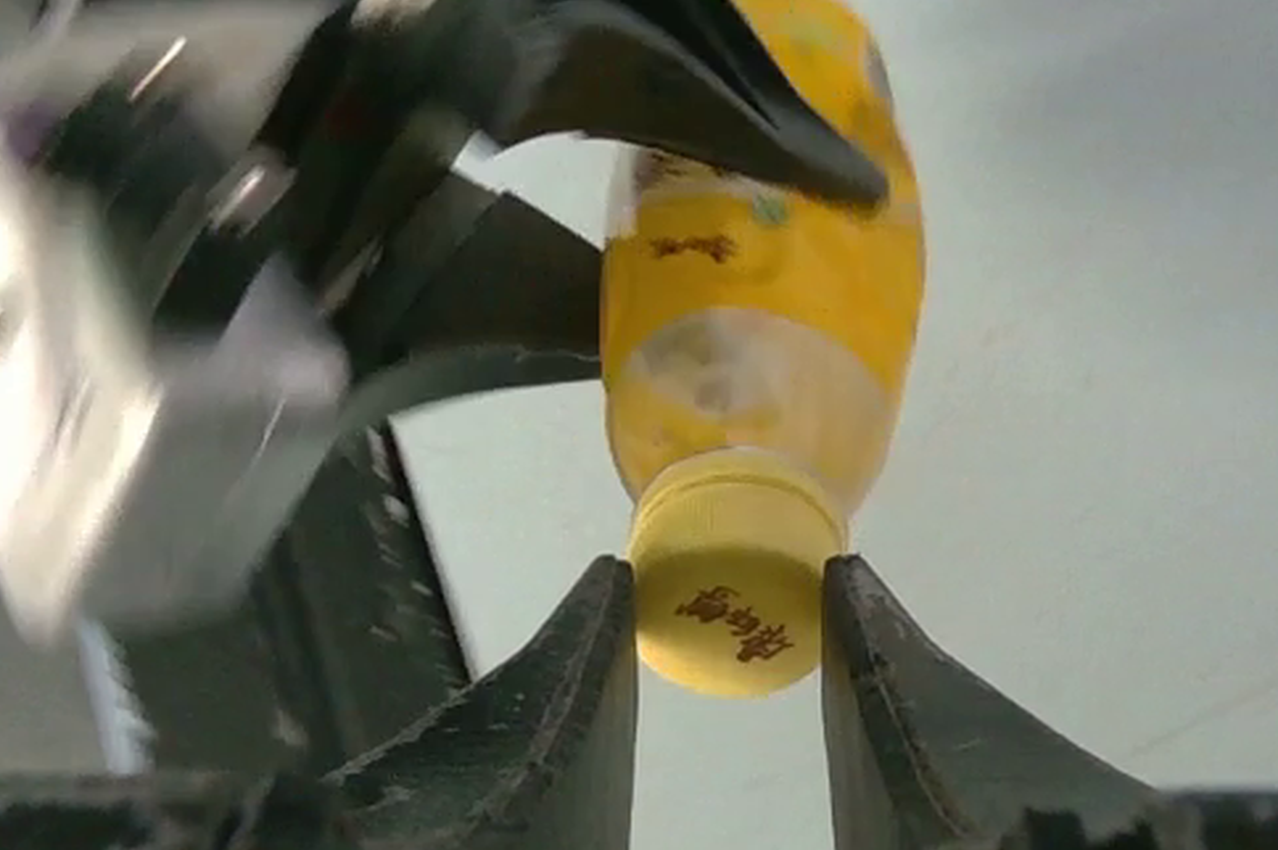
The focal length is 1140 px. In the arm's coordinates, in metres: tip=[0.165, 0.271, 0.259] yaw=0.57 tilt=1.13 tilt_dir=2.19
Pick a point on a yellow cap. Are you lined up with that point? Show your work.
Yellow cap: pixel (738, 539)
Spot straight below the gripper: (729, 573)
Gap right in the image ~ 0.002 m
Gap up in the image ~ 0.003 m
Image right, in the arm's axes = (cos(yaw), sin(yaw)) = (cos(0.57), sin(0.57)) = (0.842, 0.540)
Image up, in the arm's axes = (-sin(yaw), cos(yaw)) = (-0.540, 0.842)
Move = gap right * image right + gap up * image up = 0.002 * (0.842, 0.540) + 0.003 * (-0.540, 0.842) = (0.000, 0.004) m
New position = tip + move = (0.165, 0.271) + (0.000, 0.004) = (0.165, 0.275) m
Length of the move = sqrt(0.000**2 + 0.004**2) = 0.004 m
Lined up (within 0.02 m)? 0.004 < 0.02, so yes
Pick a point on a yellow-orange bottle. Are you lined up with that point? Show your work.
Yellow-orange bottle: pixel (761, 283)
Spot straight below the gripper: (729, 573)
Gap right in the image ~ 0.002 m
Gap up in the image ~ 0.052 m
Image right, in the arm's axes = (cos(yaw), sin(yaw)) = (cos(0.57), sin(0.57)) = (0.842, 0.540)
Image up, in the arm's axes = (-sin(yaw), cos(yaw)) = (-0.540, 0.842)
Move = gap right * image right + gap up * image up = 0.002 * (0.842, 0.540) + 0.052 * (-0.540, 0.842) = (-0.026, 0.045) m
New position = tip + move = (0.165, 0.271) + (-0.026, 0.045) = (0.139, 0.316) m
Length of the move = sqrt((-0.026)**2 + 0.045**2) = 0.052 m
Lined up (within 0.02 m)? 0.052 >= 0.02, so no
